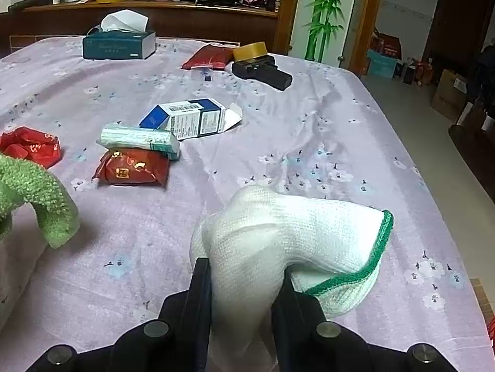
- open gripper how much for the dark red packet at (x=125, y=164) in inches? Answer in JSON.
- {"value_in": 1.4}
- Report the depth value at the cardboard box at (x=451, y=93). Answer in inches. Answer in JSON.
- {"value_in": 108.3}
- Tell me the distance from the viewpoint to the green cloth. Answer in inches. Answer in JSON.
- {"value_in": 5.3}
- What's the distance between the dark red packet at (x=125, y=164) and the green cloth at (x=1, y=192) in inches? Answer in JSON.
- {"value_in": 6.0}
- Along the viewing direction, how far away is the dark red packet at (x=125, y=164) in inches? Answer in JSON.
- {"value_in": 11.1}
